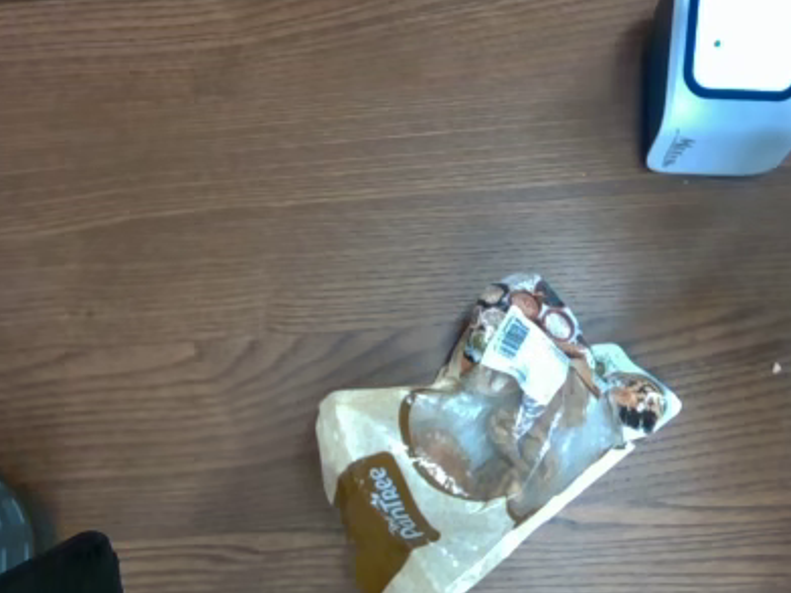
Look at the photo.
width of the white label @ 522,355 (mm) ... 30
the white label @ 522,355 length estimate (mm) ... 46
